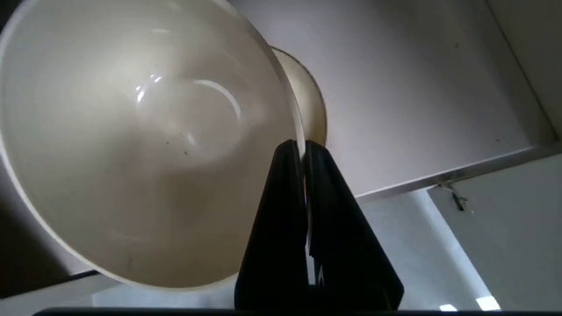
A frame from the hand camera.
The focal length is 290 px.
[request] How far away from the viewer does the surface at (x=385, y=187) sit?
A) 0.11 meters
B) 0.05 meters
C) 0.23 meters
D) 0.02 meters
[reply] C
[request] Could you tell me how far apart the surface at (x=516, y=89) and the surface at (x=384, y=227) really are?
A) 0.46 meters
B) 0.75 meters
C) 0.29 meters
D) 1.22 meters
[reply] A
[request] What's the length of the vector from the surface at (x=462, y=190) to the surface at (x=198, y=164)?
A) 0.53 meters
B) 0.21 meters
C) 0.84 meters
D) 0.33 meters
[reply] D
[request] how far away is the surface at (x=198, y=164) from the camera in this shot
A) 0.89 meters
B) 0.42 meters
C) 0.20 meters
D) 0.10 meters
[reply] C
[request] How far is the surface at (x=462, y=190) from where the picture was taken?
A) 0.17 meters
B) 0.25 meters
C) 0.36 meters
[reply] C
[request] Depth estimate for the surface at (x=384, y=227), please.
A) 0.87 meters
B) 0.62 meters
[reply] B
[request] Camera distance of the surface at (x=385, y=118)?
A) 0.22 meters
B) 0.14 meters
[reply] A
